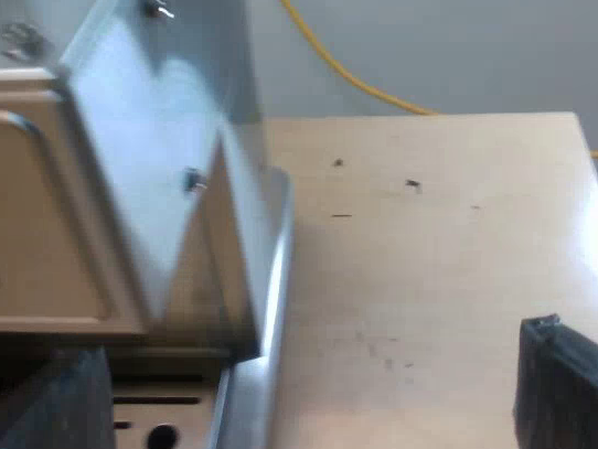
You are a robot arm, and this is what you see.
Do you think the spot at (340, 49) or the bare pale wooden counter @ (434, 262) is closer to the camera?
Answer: the bare pale wooden counter @ (434, 262)
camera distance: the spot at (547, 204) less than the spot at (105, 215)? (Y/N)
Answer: N
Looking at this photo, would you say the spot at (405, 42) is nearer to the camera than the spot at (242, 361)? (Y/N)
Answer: N
